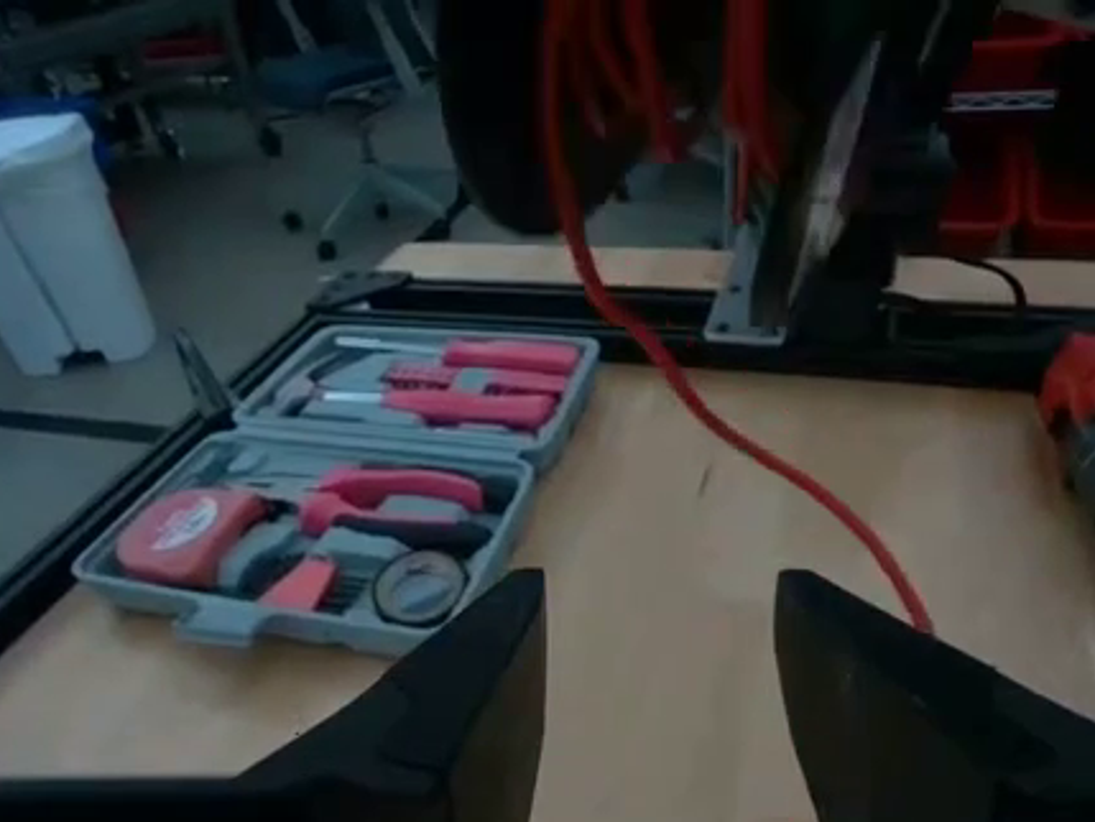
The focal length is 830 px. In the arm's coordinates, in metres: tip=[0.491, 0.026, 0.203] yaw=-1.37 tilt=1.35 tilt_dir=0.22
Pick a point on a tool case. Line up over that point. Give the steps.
Tool case: at (264, 547)
Where the gripper would land: below the picture
Error right in the picture ≈ -0.182 m
Error up in the picture ≈ 0.235 m
Picture right, in the arm's axes = (cos(yaw), sin(yaw)) = (cos(-1.37), sin(-1.37)) = (0.199, -0.980)
Picture up, in the arm's axes = (-sin(yaw), cos(yaw)) = (0.980, 0.199)
Move = error right × picture right + error up × picture up = -0.182 × (0.199, -0.980) + 0.235 × (0.980, 0.199) = (0.194, 0.225) m
New position = tip + move = (0.491, 0.026) + (0.194, 0.225) = (0.685, 0.251) m
Distance to move = √(0.194² + 0.225²) = 0.297 m
Lined up before moving (within 0.02 m)? 0.297 ≥ 0.02, so no
